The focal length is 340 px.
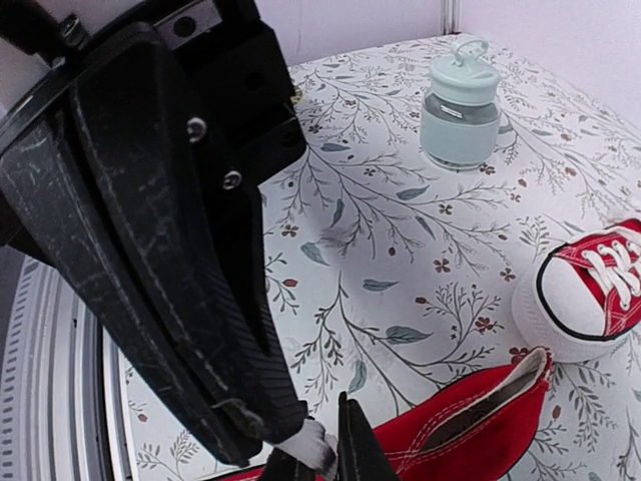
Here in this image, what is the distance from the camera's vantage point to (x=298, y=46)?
607 mm

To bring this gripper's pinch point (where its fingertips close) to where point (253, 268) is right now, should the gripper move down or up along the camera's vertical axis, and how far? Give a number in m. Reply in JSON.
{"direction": "up", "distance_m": 0.045}

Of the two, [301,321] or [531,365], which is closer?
[531,365]

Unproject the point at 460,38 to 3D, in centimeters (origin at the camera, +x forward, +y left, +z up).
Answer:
(58.8, -28.8, 41.5)

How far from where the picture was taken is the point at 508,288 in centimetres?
23.3

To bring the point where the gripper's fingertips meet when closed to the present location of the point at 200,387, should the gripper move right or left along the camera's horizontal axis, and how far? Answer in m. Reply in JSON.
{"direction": "left", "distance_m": 0.020}

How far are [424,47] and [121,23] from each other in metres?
0.63

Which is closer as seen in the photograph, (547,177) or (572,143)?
(547,177)

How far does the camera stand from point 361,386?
205 millimetres

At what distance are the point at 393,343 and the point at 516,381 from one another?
10.0cm

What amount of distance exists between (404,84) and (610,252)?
372 mm

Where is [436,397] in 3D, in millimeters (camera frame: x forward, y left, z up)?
(145, -54, -76)

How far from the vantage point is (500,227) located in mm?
270

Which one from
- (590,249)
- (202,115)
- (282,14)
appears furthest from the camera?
(282,14)

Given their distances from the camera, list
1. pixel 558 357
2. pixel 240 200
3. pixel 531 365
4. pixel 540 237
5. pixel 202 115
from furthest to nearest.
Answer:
pixel 540 237
pixel 558 357
pixel 531 365
pixel 240 200
pixel 202 115

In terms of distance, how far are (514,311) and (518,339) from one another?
29 millimetres

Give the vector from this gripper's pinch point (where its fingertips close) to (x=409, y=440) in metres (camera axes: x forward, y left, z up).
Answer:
(0.034, -0.037, -0.036)

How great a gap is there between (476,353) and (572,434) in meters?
0.09

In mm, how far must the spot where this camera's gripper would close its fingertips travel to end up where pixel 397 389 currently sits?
124

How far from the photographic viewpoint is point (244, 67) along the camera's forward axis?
0.09 meters

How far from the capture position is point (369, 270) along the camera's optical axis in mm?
262

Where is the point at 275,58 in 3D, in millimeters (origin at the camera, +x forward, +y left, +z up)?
(87, 13, 51)

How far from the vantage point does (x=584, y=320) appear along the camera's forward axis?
162 mm

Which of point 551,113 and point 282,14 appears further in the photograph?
point 282,14

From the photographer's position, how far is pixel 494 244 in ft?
0.85

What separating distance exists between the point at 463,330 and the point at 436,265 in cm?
5.8

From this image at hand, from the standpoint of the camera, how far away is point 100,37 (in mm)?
62
